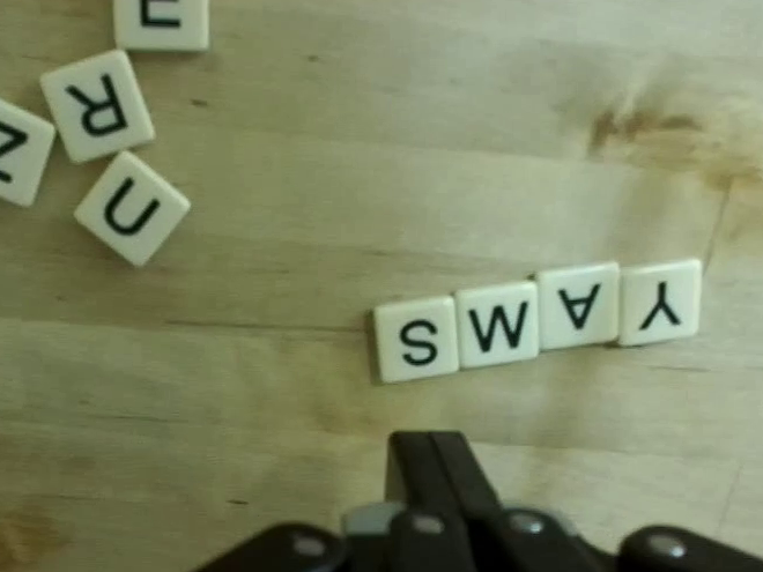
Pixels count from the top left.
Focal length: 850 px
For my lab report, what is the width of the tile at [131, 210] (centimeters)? 1.8
